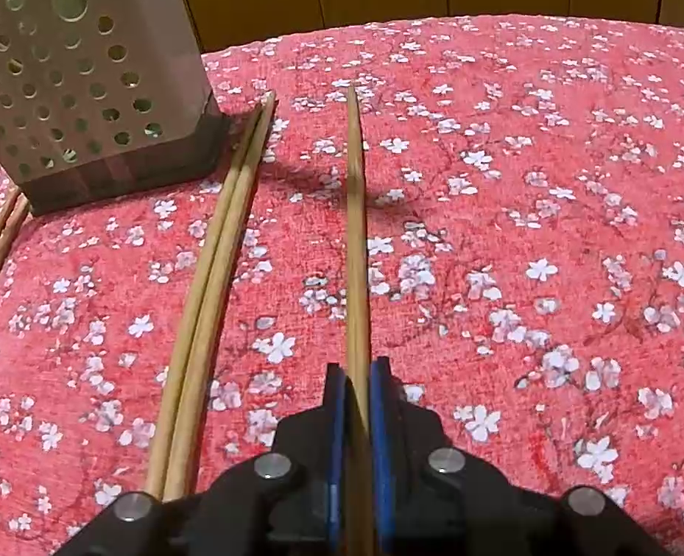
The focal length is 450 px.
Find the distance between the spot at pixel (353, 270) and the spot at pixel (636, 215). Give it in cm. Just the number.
11.6
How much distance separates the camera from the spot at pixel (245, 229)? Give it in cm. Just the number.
18.2
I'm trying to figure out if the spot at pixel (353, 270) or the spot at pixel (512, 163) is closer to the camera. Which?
spot at pixel (353, 270)
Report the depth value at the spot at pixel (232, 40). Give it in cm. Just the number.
120.1
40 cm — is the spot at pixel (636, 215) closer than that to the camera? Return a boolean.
true
